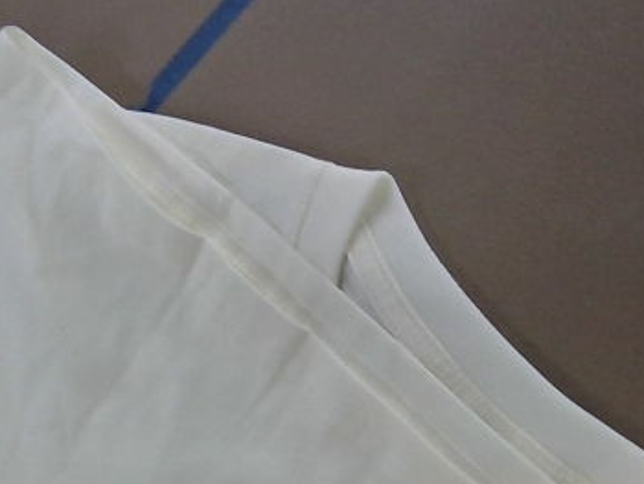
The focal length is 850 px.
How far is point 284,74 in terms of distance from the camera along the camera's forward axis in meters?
0.323

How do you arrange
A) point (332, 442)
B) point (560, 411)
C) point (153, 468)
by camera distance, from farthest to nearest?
point (153, 468) → point (332, 442) → point (560, 411)

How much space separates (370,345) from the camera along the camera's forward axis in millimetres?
298

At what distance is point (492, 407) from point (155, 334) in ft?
0.432

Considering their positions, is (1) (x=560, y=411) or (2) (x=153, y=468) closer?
(1) (x=560, y=411)

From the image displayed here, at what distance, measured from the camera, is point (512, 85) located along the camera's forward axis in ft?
0.967

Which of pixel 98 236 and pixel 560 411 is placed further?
pixel 98 236

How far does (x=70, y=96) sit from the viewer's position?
13.81 inches

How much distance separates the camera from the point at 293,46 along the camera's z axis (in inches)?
12.75

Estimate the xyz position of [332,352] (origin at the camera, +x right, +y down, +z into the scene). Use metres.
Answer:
(0.004, 0.040, 0.303)

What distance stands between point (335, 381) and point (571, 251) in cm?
9.3

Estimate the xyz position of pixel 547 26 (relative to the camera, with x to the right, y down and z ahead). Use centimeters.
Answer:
(7.6, -7.3, 29.3)

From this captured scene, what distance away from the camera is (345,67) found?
12.43 inches

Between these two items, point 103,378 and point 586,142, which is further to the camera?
point 103,378

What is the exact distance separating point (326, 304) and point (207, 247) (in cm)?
5.3

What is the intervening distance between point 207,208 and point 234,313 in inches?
1.64

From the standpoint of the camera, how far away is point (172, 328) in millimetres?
327

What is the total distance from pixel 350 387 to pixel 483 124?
10.3 centimetres

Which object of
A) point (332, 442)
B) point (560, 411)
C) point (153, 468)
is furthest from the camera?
point (153, 468)

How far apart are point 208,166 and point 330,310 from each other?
74 millimetres

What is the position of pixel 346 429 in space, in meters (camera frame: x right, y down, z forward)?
(0.009, 0.067, 0.298)

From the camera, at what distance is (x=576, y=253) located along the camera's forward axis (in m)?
0.281

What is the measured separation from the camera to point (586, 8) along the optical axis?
29.0cm
